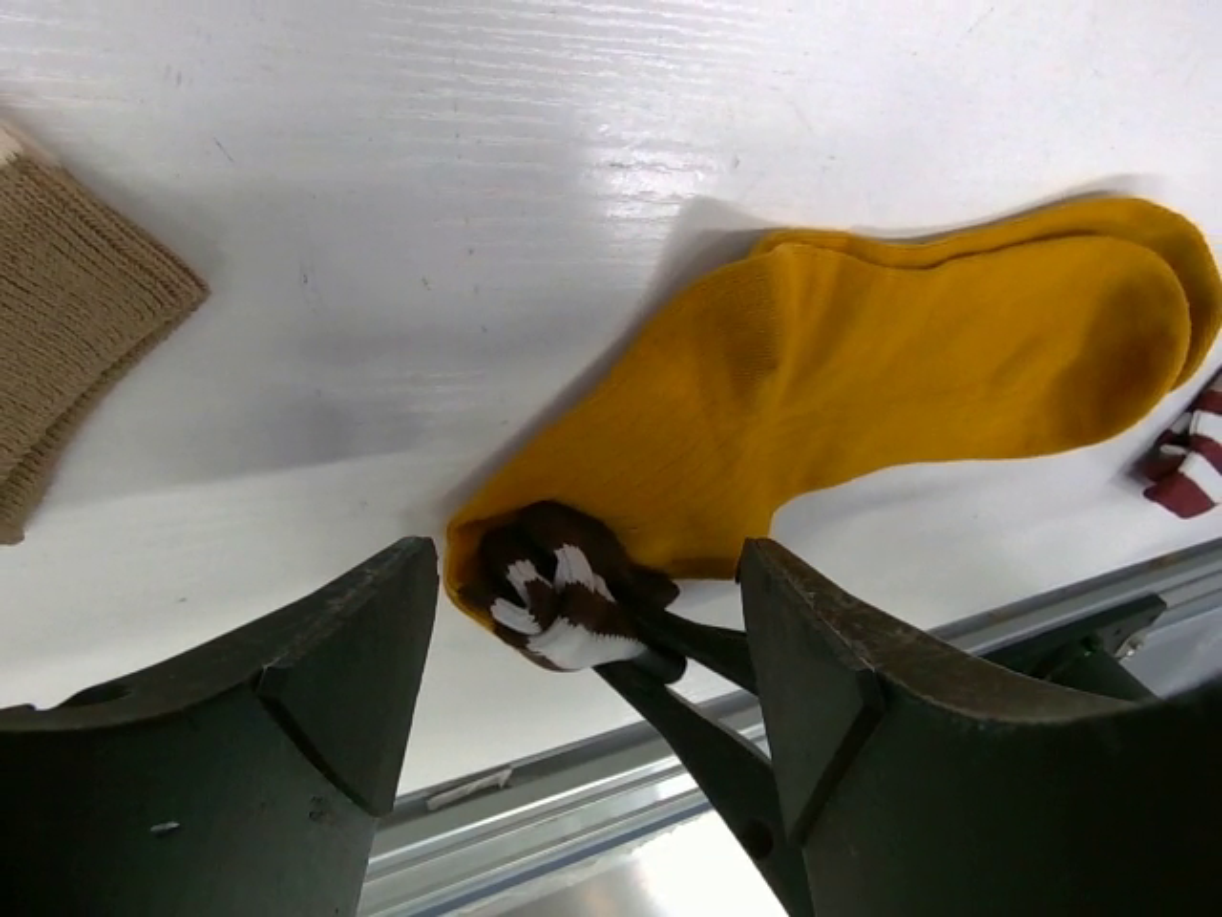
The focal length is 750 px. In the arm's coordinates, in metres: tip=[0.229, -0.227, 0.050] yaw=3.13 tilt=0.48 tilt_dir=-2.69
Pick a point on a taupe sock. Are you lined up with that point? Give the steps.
Taupe sock: pixel (96, 291)
Going straight down, the gripper lands at: (515, 435)
Error right in the image ≈ -0.068 m
Error up in the image ≈ 0.057 m
Image right, in the arm's axes = (cos(yaw), sin(yaw)) = (cos(3.13), sin(3.13)) = (-1.000, 0.012)
Image up, in the arm's axes = (-sin(yaw), cos(yaw)) = (-0.012, -1.000)
Move = error right × image right + error up × image up = -0.068 × (-1.000, 0.012) + 0.057 × (-0.012, -1.000) = (0.067, -0.058) m
Goal = tip + move = (0.229, -0.227) + (0.067, -0.058) = (0.296, -0.285) m
Distance to move = √(0.067² + (-0.058)²) = 0.089 m
Lined up (within 0.02 m)? 0.089 ≥ 0.02, so no
